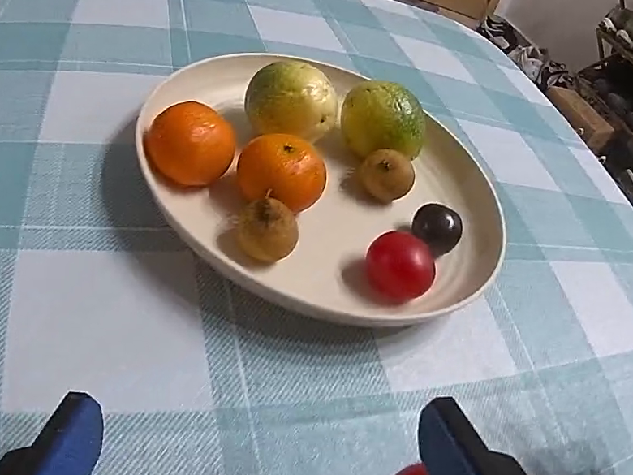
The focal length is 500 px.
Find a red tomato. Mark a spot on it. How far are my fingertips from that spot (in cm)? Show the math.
Where the fingertips would meet: pixel (259, 397), depth ≈ 13.1 cm
Red tomato: pixel (402, 265), depth ≈ 20.8 cm
Ahead = object depth - fingertip depth = 20.8 - 13.1 = 7.7 cm
Right of the fingertips ≈ 6.0 cm
Down from the fingertips ≈ -3.5 cm
Total distance = sqrt(ahead^2 + right^2 + down^2) = sqrt(7.7^2 + 6.0^2 + (-3.5)^2) = 10.4 cm
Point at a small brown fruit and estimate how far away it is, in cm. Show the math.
Position in the image: (266, 225)
Edges: (253, 202), (281, 258)
Apparent size = sqrt((281 - 253)^2 + (258 - 202)^2) = 63 px
Actual size ≈ 2.6 cm
Depth = focal length * actual size / apparent size = 500 * 2.6 / 63 = 20.6 cm
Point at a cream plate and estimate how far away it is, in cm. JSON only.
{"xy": [320, 280], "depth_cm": 22.1}
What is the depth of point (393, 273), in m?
0.209
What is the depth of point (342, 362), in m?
0.201
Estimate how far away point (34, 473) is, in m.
0.078
